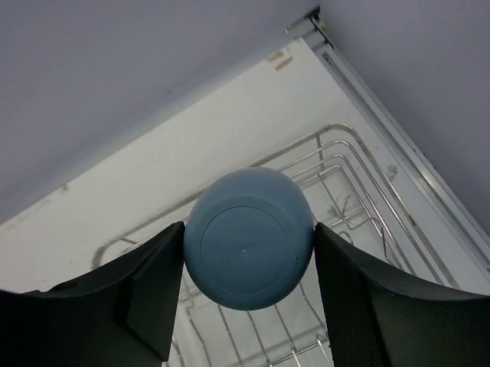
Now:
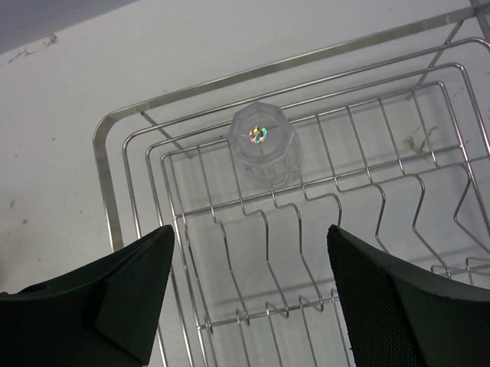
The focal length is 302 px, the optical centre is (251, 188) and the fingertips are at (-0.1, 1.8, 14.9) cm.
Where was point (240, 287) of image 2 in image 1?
[210, 362]
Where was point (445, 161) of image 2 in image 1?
[362, 219]
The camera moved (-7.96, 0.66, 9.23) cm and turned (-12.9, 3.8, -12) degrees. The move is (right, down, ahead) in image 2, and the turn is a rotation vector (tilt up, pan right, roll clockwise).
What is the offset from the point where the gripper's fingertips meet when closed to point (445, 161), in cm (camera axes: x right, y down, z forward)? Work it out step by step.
Same point in image 1: (362, 219)
Lens distortion: small
Without the rotation = (362, 219) rotated by (12.9, -3.8, 12) degrees = (338, 171)
Parallax in x = 338 - 445 = -107 px
Pixels from centre = 338 - 251 = 87 px
Depth = (focal length * move right - pixels from centre * move ahead) / parallax = (302 * (-7.96) - 87 * 9.23) / (-107) = (-2403.92 - 803.01) / (-107) = -3206.93 / (-107) = 30.0 cm
Right of the camera ~ 19.7 cm
Down from the camera ~ -2.7 cm
Offset = (right, down, depth) - fingertips = (19.7, -2.7, 30.0) - (-0.1, 1.8, 14.9) = (19.8, -4.5, 15.1) cm
Between the fingers? no
